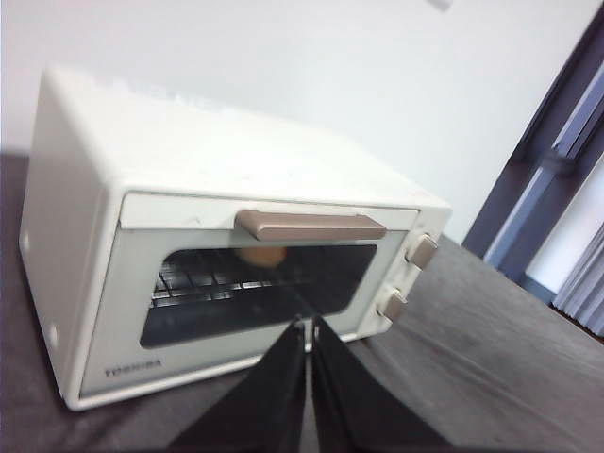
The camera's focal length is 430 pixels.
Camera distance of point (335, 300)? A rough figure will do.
44 centimeters from the camera.
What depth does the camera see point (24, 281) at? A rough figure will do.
Close to 43 centimeters.
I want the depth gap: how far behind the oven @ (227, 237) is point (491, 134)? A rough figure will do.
Depth difference is 117 centimeters.
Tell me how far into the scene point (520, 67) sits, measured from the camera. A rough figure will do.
About 136 centimeters from the camera.
